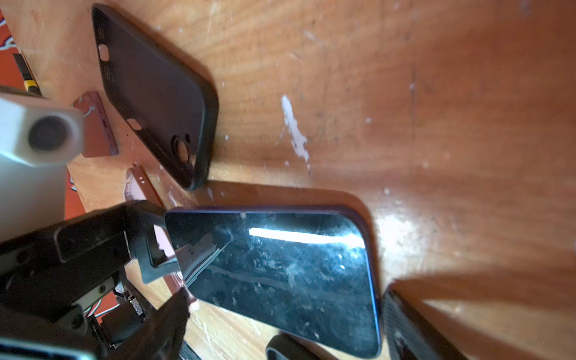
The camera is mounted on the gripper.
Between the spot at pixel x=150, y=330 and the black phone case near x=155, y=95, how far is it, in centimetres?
14.7 centimetres or so.
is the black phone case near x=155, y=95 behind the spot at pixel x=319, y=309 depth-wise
yes
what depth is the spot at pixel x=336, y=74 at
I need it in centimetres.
I'd say 8.1 centimetres.
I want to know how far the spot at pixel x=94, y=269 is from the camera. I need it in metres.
About 0.157 metres from the camera.
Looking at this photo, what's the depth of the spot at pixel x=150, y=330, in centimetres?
That's 7.1 centimetres.
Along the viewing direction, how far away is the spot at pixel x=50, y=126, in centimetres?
Estimated at 12.2 centimetres.
